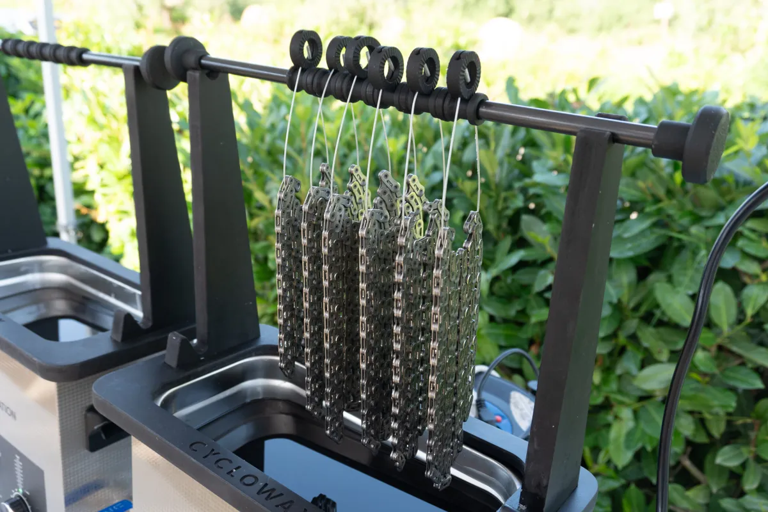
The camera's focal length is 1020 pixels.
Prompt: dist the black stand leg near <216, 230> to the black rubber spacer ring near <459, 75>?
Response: ~26.9 cm

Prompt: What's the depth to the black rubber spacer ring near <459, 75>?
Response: ~58.0 cm

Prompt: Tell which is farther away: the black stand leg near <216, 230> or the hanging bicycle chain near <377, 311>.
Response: the black stand leg

